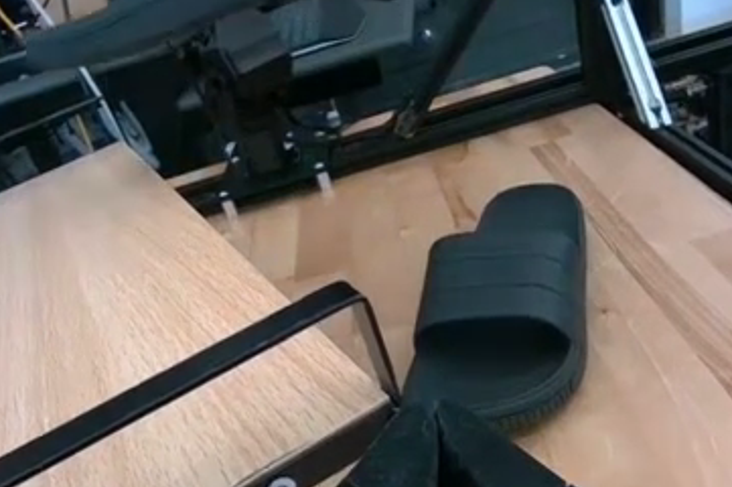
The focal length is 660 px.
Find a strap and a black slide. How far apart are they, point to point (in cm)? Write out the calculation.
Strap: at (499, 274), depth ~ 38.4 cm
Black slide: at (499, 341), depth ~ 37.5 cm
Difference in the image plane ~ 3.9 cm
Depth difference = 38.4 - 37.5 = 0.9 cm
Distance = sqrt(difference in the image plane**2 + depth difference**2) = sqrt(3.9**2 + 0.9**2) = 4.0 cm
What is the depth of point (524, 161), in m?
0.67
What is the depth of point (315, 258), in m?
0.61
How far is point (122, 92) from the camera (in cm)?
96.9
